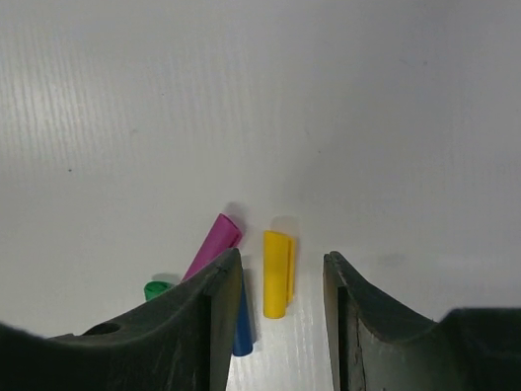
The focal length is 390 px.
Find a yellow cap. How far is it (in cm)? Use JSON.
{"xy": [279, 246], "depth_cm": 18.2}
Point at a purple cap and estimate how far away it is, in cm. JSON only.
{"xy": [224, 236], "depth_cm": 18.1}
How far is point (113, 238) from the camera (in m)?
0.191
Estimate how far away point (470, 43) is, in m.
0.175
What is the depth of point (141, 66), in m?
0.181
